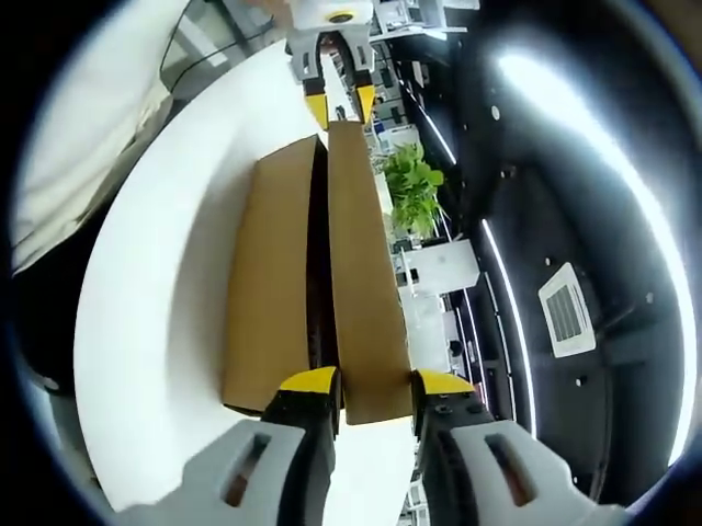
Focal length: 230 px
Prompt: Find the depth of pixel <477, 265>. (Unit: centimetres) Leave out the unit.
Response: 485.1

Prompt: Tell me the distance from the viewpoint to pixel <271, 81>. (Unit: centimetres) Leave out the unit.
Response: 31.0

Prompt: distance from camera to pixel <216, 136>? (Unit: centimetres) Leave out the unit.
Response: 18.1

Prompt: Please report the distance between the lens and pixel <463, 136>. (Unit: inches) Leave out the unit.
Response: 144.9

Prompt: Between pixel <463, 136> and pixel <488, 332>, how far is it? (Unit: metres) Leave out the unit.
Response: 4.256

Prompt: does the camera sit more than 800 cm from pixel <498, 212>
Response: No

